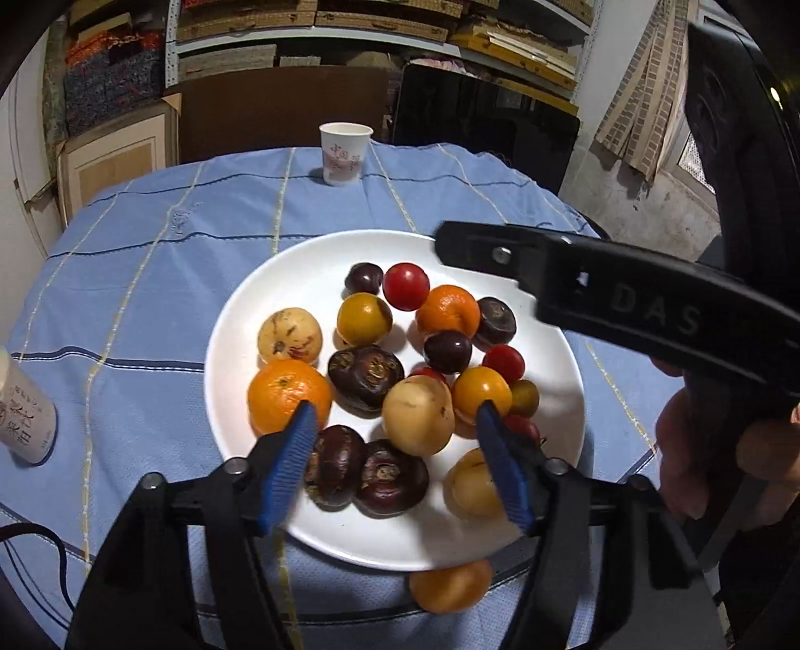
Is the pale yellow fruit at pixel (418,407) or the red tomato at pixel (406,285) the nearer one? Measured from the camera, the closer of the pale yellow fruit at pixel (418,407) and the red tomato at pixel (406,285) is the pale yellow fruit.
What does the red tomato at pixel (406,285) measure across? The width across the red tomato at pixel (406,285) works out to 3.1cm.
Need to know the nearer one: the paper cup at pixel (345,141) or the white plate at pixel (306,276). Comparing how far the paper cup at pixel (345,141) and the white plate at pixel (306,276) are from the camera, the nearer is the white plate.
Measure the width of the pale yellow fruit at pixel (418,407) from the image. Width-wise, the pale yellow fruit at pixel (418,407) comes in at 3.4cm.
